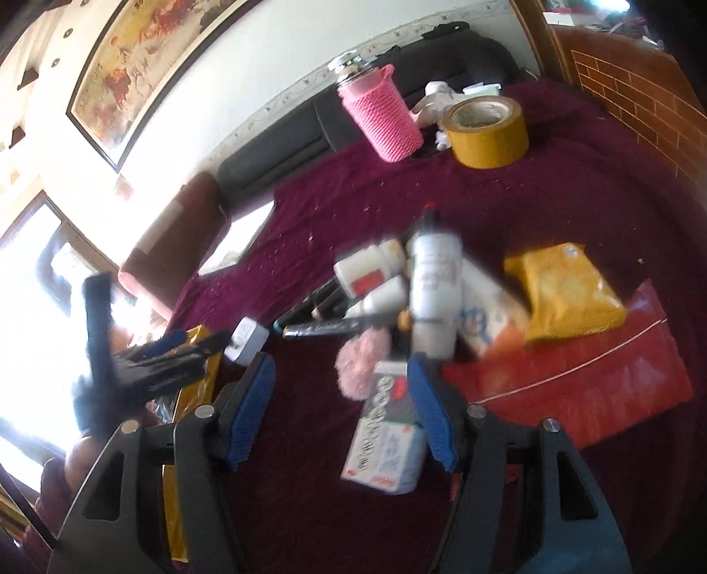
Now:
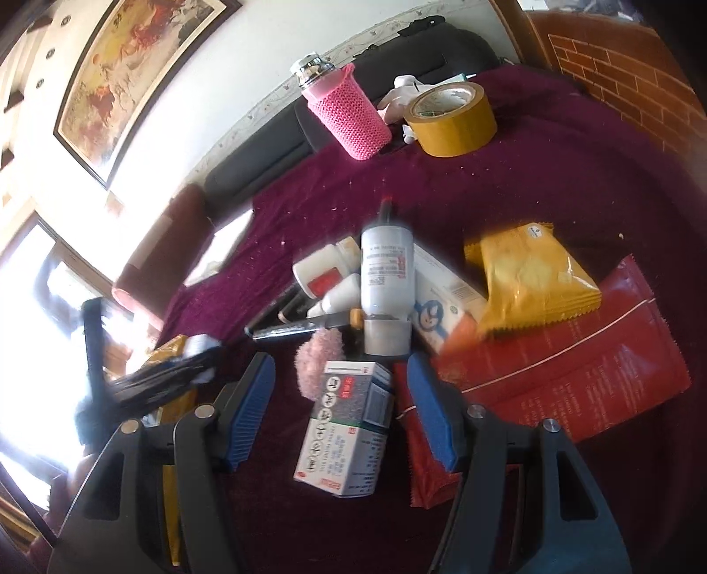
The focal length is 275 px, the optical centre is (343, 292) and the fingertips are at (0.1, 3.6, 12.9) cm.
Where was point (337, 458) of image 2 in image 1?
[392, 456]
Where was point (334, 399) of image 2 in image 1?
[387, 398]
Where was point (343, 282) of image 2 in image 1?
[386, 283]
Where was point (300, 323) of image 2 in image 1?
[339, 322]
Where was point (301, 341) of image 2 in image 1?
[343, 339]
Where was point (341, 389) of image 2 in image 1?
[395, 389]
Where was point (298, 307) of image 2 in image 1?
[334, 305]
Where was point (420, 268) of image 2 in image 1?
[466, 276]
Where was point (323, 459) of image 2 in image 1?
[376, 458]
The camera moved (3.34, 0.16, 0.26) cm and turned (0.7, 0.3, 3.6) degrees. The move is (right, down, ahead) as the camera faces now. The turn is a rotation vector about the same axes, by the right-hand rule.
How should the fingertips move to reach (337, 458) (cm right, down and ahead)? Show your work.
Same point in image 1: (392, 456)
Lens distortion: too large to triangulate
Depth by eye ~ 12.1 cm
Right of the camera ~ -0.3 cm
Down from the camera ~ 8.5 cm
From the fingertips = (right, down, depth) - fingertips = (-0.3, 8.5, 12.1) - (0.1, 3.6, 12.9) = (-0.4, 4.9, -0.8) cm
Between the fingers? no
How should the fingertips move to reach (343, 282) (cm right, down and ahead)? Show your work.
Same point in image 1: (386, 283)
Lens distortion: small
Without the rotation = (386, 283) rotated by (-0.7, -0.3, -3.6) degrees = (384, 284)
Parallax in x = 384 - 343 = 41 px
Pixels from centre = 384 - 343 = 41 px
Depth = (focal length * move right - pixels from centre * move ahead) / parallax = (275 * 3.34 - 41 * 0.26) / 41 = (918.5 - 10.66) / 41 = 907.84 / 41 = 22.1 cm
Right of the camera = (x - centre x) * depth / focal length = (343 - 343) * 22.1 / 275 = 0.0 cm
Down from the camera = (y - centre y) * depth / focal length = (282 - 292) * 22.1 / 275 = -0.8 cm
From the fingertips = (right, down, depth) - fingertips = (0.0, -0.8, 22.1) - (0.1, 3.6, 12.9) = (-0.1, -4.4, 9.2) cm
Between the fingers? no
